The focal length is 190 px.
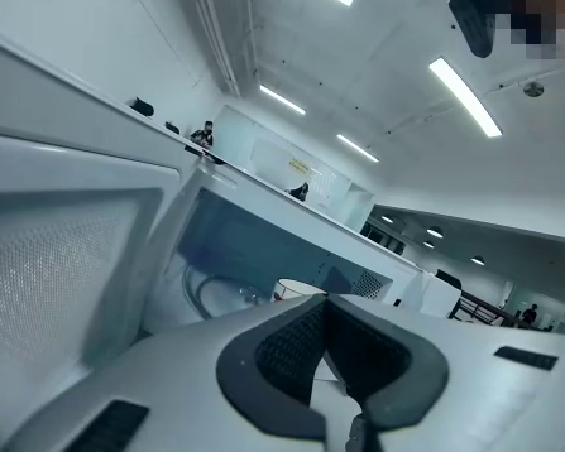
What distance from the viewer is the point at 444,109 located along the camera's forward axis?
2047mm

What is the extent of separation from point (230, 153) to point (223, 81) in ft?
6.034

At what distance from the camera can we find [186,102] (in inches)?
132.33

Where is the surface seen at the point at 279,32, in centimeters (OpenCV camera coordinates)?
(-24.7, -353.2, 253.3)

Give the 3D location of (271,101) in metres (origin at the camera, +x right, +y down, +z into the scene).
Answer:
(-0.439, -3.413, 4.694)

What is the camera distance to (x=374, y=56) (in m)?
2.016

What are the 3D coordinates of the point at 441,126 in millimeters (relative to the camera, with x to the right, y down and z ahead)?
(2857, -1801, 2425)

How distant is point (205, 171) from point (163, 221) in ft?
0.197

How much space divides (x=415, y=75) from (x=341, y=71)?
141.7 cm

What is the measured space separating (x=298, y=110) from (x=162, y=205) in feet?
14.615

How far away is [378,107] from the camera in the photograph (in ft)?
10.347

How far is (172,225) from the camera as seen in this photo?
0.181 metres

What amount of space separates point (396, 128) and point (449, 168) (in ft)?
4.873

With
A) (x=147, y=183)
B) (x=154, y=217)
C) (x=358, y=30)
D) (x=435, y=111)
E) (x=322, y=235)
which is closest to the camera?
(x=147, y=183)

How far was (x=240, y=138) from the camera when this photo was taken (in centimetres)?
481.6

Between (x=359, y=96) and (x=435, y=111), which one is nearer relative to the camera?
(x=435, y=111)

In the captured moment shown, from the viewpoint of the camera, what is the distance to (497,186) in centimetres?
165.8

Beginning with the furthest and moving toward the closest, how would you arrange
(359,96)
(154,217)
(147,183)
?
(359,96) > (154,217) > (147,183)

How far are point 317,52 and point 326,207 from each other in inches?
145.43

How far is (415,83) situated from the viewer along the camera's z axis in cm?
201.9

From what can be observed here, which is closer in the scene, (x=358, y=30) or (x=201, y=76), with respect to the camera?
(x=358, y=30)

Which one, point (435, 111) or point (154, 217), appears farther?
point (435, 111)

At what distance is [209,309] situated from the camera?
0.921 ft
